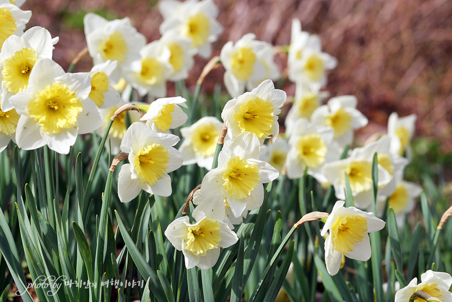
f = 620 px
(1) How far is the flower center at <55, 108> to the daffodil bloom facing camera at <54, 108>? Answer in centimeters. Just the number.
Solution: 0.1
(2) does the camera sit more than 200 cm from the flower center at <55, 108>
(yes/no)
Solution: no
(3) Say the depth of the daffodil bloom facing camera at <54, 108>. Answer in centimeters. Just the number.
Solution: 66.4
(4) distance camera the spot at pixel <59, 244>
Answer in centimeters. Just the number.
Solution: 71.8
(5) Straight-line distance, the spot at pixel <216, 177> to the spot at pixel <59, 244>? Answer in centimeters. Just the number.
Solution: 20.1
